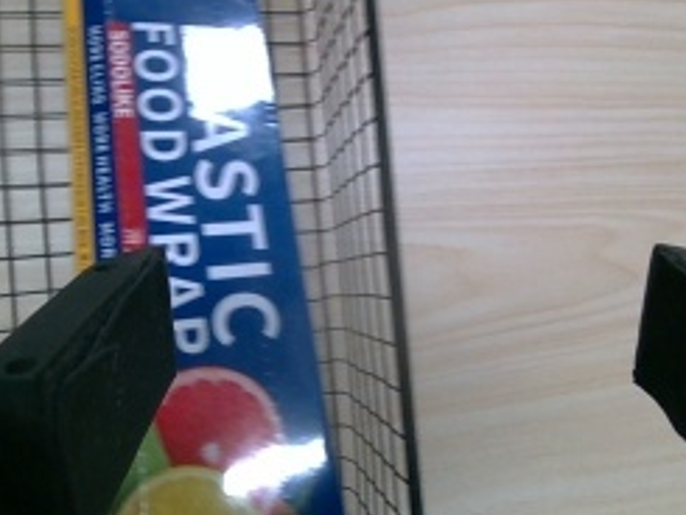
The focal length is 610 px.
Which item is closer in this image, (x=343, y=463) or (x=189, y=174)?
(x=189, y=174)

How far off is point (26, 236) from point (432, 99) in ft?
0.556

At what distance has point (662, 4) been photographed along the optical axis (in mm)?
289

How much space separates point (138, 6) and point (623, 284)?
23.4 centimetres

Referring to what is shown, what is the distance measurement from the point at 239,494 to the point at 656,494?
0.228 metres

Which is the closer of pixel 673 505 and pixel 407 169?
pixel 407 169

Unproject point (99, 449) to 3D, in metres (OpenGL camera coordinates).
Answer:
(-0.029, -0.023, -0.073)

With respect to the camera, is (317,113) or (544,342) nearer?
(317,113)

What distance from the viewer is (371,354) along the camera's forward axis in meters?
0.251

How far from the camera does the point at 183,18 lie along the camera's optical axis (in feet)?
0.489

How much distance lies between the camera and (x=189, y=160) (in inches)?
5.67

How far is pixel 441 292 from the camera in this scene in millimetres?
258

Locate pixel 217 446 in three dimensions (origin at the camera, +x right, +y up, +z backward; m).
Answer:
(-0.028, -0.042, -0.136)

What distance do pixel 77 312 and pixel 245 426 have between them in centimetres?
7.1

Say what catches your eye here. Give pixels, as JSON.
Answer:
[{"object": "wire basket", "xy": [371, 186]}]

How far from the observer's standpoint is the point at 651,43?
0.287m

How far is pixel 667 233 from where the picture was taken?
28.5 cm

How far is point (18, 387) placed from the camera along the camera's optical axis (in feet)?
0.203
